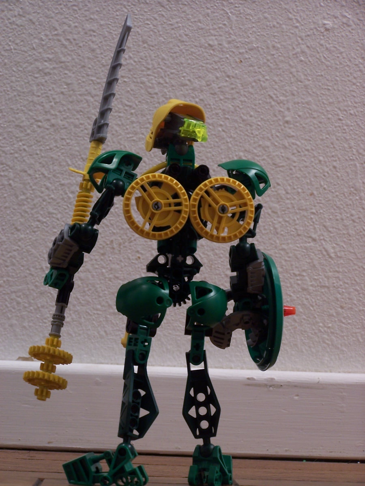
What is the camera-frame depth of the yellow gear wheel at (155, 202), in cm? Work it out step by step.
Edge pixels: (155, 172), (155, 240)
Actual size parallel to the image plane ~ 3.8 cm
Size in the image = 240 - 172 = 68 px
Focal length ~ 1640 px
Distance = focal length * actual size / size in the image = 1640 * 3.8 / 68 = 91.6 cm
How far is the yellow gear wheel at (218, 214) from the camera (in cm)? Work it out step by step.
Edge pixels: (221, 177), (221, 243)
Actual size parallel to the image plane ~ 3.7 cm
Size in the image = 243 - 177 = 66 px
Distance = focal length * actual size / size in the image = 1640 * 3.7 / 66 = 91.9 cm
